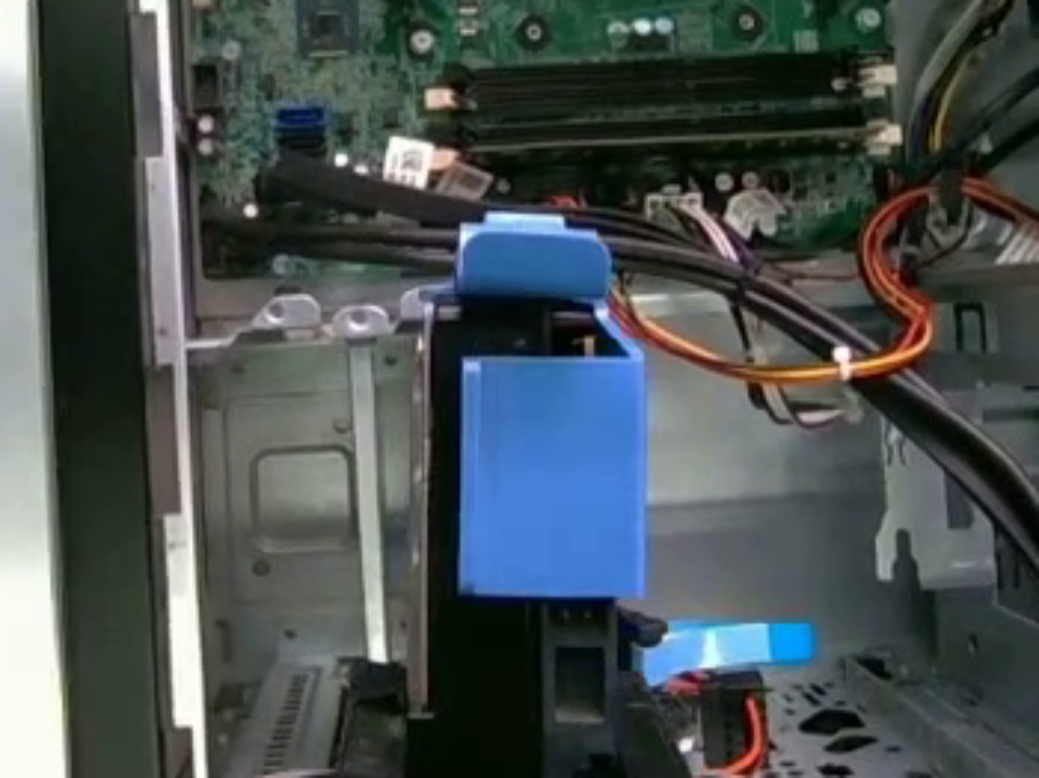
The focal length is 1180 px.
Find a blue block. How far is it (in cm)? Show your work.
Position in the image: (553, 467)
Endpoints: (553, 357), (553, 598)
Apparent span = 598 - 357 = 241 px
Actual span: about 2.4 cm
Distance from the camera = focal length * actual span / apparent span = 1180 * 2.4 / 241 = 11.8 cm
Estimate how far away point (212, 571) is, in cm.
40.6
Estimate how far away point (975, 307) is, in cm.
36.2
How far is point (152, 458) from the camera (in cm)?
24.5
